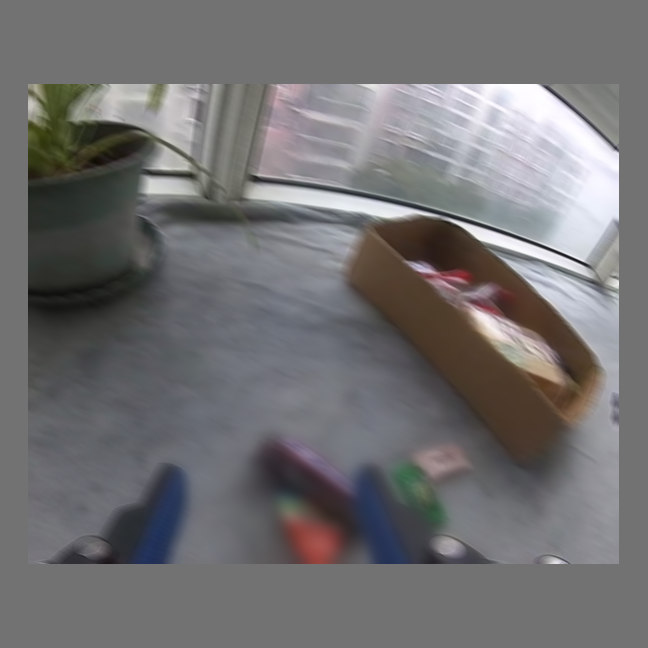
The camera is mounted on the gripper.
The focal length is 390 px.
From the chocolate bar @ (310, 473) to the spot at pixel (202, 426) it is 3 inches.
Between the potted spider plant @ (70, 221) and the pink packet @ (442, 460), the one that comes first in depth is the potted spider plant.
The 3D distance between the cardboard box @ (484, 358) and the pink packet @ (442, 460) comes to 3 inches.
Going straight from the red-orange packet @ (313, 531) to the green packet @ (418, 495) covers 3 inches.
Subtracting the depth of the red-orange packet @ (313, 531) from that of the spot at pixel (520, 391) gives 4 inches.
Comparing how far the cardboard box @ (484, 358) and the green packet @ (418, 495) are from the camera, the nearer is the green packet.
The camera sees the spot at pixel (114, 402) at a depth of 8 inches.
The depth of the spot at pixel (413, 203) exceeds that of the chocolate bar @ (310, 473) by 14 inches.
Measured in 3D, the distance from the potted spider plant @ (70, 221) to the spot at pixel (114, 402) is 5 inches.
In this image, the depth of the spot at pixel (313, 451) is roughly 8 inches.
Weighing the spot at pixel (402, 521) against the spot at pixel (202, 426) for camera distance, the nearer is the spot at pixel (402, 521).
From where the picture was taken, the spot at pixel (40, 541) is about 5 inches away.
